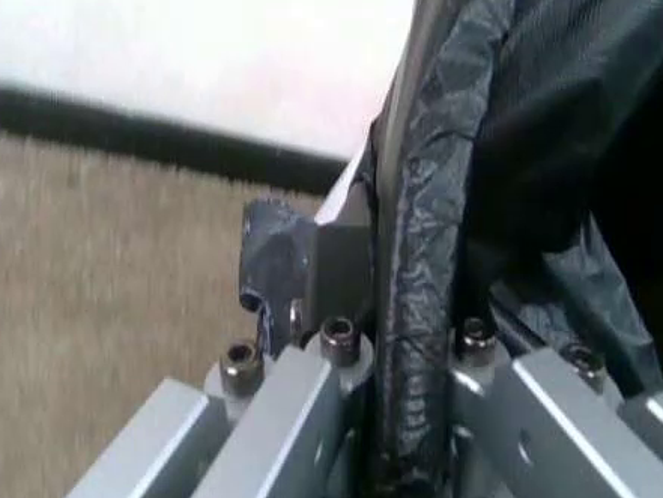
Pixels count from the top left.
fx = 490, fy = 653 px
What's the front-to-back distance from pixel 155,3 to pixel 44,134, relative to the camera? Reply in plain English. By about 66 mm.
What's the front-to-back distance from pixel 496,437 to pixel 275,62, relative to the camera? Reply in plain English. By about 389 mm.
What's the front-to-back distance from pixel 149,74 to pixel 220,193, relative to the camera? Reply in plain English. By about 90 mm.
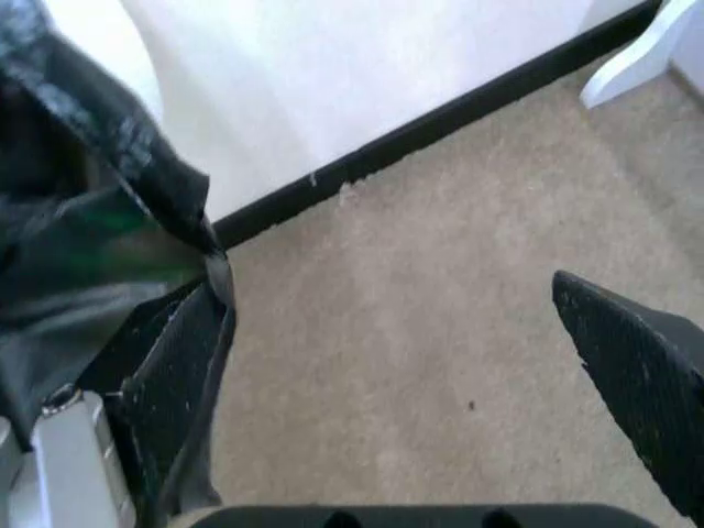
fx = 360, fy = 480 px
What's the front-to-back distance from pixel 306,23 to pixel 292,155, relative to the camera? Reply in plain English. By about 127 mm.
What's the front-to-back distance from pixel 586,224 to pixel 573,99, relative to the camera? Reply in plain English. By about 86 mm.
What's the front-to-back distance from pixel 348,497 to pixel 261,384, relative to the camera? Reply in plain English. By about 70 mm.
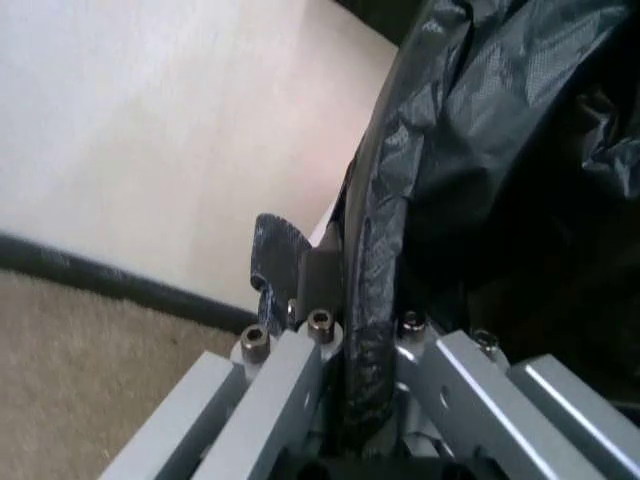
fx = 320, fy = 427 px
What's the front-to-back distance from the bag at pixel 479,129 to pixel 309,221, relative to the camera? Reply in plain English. By about 264 mm.
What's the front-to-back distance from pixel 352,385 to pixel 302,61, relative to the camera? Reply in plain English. By about 174 mm.
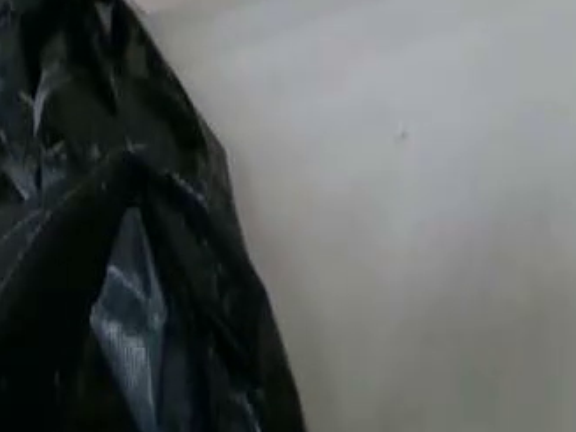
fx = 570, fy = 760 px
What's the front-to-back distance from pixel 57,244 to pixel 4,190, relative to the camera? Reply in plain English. By about 48 mm.
